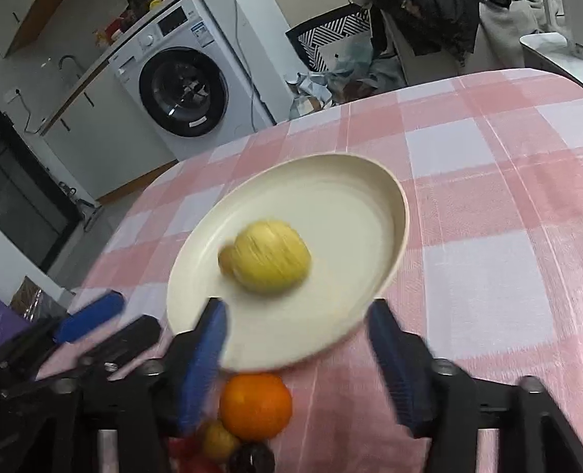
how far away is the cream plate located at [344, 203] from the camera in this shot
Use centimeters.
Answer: 24.9
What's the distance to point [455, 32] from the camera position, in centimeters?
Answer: 89.3
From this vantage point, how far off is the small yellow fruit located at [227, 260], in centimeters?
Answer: 22.5
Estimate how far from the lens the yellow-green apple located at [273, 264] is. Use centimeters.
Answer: 20.4
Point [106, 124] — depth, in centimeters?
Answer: 203.4
